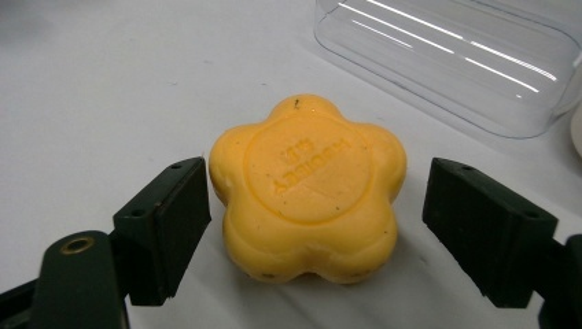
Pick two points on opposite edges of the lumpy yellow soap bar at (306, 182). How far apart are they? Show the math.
Real size: about 5.8 cm
Endpoints: (305, 271), (308, 94)
Apparent size = sqrt((308 - 305)^2 + (271 - 94)^2) = 177 px
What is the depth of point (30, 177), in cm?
12.9
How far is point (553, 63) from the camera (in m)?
0.155
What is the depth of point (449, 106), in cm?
14.3
